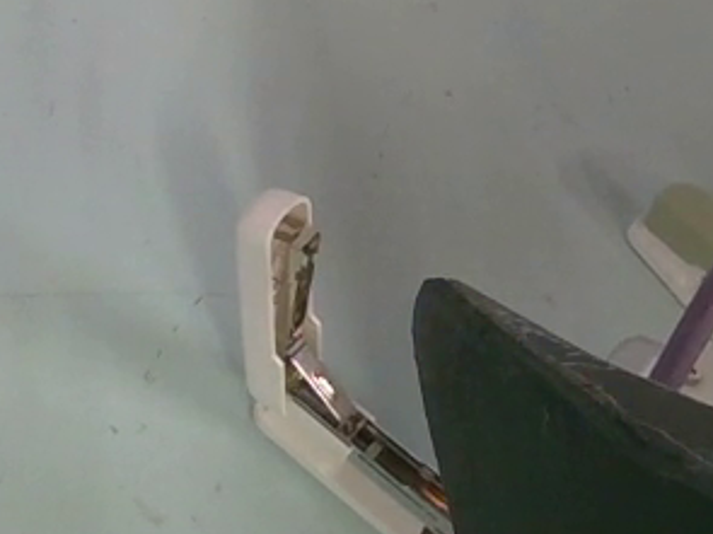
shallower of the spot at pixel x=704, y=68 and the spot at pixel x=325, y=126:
the spot at pixel x=325, y=126
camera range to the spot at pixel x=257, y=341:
41 cm
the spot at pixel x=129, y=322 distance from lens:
45 cm
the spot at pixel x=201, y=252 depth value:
49 cm
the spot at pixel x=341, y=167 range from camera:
55 cm
